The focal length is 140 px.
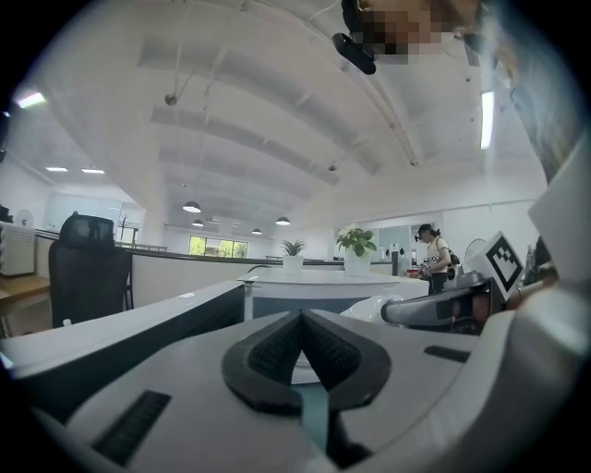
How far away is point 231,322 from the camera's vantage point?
169mm

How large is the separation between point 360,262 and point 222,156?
430.9 centimetres

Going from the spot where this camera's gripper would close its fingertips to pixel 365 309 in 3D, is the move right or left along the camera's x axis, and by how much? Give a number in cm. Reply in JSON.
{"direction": "right", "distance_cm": 8.7}

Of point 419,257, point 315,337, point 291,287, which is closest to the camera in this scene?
point 315,337

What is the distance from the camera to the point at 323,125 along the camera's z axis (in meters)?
2.300

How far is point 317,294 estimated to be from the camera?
0.250 m

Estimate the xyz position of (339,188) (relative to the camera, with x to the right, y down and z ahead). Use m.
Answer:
(1.401, -1.620, 4.370)

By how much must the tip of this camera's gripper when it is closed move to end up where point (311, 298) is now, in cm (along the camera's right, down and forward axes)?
(1.9, 6.2, 13.9)

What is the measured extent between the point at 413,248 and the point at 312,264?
3.824 m

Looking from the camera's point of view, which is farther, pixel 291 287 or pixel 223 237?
pixel 223 237

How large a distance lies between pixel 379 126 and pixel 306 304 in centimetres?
325.4

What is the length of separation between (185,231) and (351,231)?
6.700 meters

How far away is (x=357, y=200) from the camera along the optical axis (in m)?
3.868

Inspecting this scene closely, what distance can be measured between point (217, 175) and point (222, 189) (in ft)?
2.451

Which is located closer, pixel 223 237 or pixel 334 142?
pixel 334 142

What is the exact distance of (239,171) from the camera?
3.853 meters

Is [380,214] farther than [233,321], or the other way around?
[380,214]

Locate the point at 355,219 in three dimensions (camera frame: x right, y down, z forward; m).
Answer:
(1.703, -0.538, 3.898)

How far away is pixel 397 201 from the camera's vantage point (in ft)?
9.874

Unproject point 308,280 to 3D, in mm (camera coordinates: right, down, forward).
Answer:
(24, 87, 274)

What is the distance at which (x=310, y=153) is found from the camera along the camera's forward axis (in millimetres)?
3252

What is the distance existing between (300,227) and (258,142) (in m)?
3.454

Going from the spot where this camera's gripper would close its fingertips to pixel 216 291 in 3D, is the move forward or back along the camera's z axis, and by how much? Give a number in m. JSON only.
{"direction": "forward", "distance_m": 0.042}

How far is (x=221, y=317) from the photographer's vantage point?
0.142 metres

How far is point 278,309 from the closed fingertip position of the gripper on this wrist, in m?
0.161

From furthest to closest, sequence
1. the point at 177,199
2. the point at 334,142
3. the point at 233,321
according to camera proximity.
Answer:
the point at 177,199 → the point at 334,142 → the point at 233,321

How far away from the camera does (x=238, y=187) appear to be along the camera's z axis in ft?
14.747
